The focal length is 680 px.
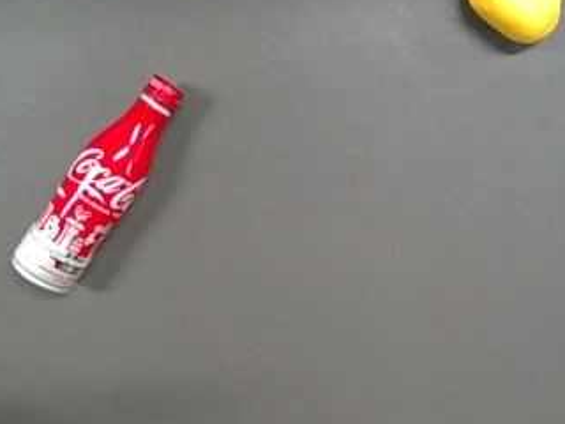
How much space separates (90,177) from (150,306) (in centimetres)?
12.4

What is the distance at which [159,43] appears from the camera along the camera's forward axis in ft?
1.90

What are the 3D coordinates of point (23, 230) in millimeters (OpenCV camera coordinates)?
(-219, 17, 594)

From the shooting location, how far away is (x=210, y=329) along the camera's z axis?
0.59 m

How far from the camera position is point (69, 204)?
54.8 cm

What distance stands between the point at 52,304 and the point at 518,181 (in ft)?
1.36

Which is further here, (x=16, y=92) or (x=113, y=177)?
(x=16, y=92)

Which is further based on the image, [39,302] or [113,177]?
[39,302]

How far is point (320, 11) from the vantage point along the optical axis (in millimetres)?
572

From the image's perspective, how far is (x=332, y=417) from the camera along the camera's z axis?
59.8cm

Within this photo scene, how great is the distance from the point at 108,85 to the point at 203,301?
195mm

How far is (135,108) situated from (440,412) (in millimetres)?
370

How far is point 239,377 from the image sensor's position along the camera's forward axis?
597 millimetres

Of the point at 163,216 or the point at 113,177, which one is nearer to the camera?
the point at 113,177

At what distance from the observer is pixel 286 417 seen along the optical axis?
1.964ft

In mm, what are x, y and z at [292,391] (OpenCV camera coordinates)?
(9, 161, 597)

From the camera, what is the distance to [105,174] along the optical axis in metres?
0.55

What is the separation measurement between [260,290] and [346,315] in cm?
7.9

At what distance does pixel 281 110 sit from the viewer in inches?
22.82

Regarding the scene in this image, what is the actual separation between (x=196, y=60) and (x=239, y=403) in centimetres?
29.6

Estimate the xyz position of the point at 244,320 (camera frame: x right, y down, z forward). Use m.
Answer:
(-0.033, 0.096, 0.593)
